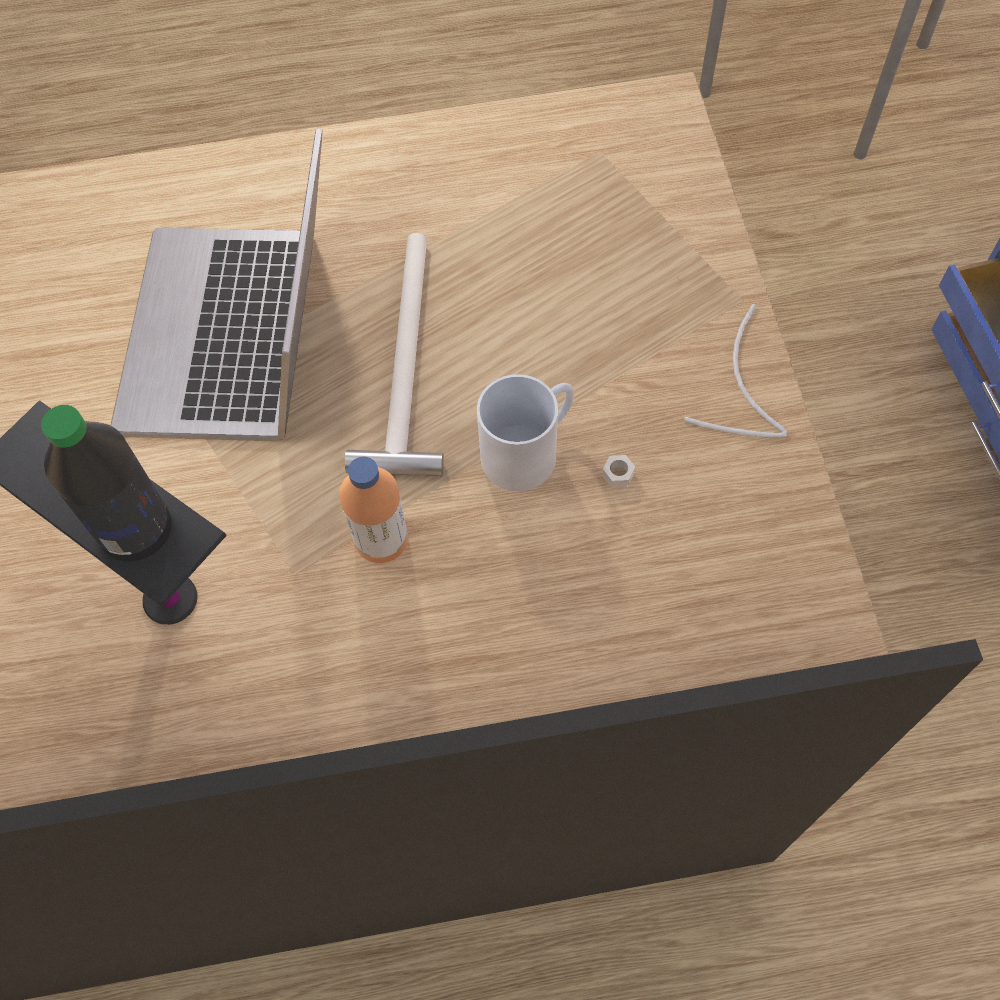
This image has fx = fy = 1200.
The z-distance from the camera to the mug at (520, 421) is one hundred thirty-nine centimetres.
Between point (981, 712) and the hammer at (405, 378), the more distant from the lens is point (981, 712).
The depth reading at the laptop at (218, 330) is one hundred forty-six centimetres.
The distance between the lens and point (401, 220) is one hundred fifty-four centimetres.
